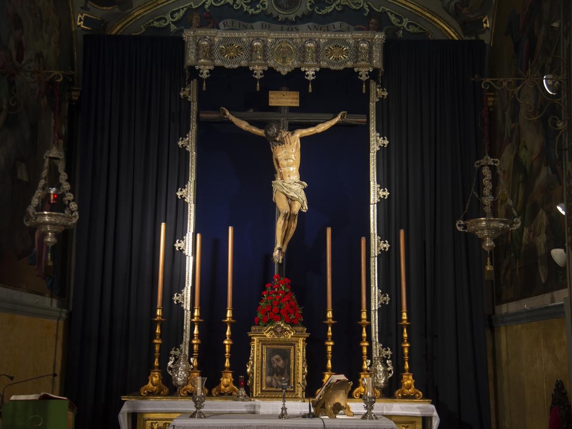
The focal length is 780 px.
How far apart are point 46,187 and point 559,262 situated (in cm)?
516

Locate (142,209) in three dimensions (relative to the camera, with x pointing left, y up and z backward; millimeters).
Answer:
(1625, 62, -8806)

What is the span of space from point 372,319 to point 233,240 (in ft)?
5.90

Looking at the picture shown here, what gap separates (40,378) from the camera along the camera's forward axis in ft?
26.7

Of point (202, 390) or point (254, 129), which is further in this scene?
point (254, 129)

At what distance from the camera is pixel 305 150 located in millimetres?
9165

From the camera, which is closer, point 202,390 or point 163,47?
point 202,390

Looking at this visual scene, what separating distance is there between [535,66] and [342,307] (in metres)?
3.28

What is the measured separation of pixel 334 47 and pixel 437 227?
95.4 inches

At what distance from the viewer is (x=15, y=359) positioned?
24.1 ft

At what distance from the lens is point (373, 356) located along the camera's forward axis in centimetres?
847

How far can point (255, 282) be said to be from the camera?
348 inches

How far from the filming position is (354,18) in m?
9.62

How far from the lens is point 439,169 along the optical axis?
8.93 meters

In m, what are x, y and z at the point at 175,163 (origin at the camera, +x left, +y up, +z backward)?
(1.27, 0.59, -8.96)

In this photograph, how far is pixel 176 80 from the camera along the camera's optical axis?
9159 millimetres

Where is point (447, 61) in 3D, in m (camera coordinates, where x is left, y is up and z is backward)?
(-1.92, 1.81, -9.23)

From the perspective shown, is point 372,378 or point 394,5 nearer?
point 372,378

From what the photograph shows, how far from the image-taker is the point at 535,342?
24.7 feet

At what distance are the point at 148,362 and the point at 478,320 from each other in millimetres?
3610

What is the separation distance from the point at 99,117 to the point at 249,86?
5.84ft
